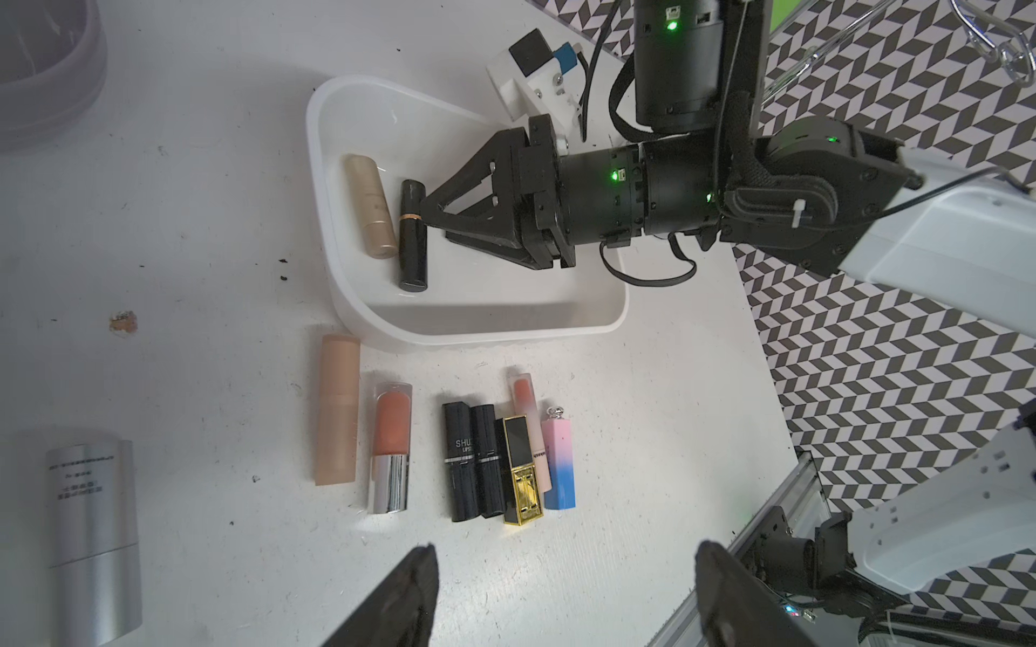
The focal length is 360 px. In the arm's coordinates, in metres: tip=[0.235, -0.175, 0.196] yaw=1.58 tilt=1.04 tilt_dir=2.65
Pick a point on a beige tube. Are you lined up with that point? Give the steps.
Beige tube: pixel (361, 169)
Where the gripper would land if lowered vertically: (367, 525)
Offset right in the image ≈ -0.050 m
Offset up in the image ≈ 0.231 m
Image right, in the arm's axes = (cos(yaw), sin(yaw)) = (cos(1.58), sin(1.58)) = (-0.009, 1.000)
Image up, in the arm's axes = (-sin(yaw), cos(yaw)) = (-1.000, -0.009)
Move = offset right × image right + offset up × image up = -0.050 × (-0.009, 1.000) + 0.231 × (-1.000, -0.009) = (-0.231, -0.052) m
New position = tip + move = (0.235, -0.175) + (-0.231, -0.052) = (0.004, -0.227) m
Distance to move = √((-0.231)² + (-0.052)²) = 0.237 m
Lined up (within 0.02 m)? 0.237 ≥ 0.02, so no
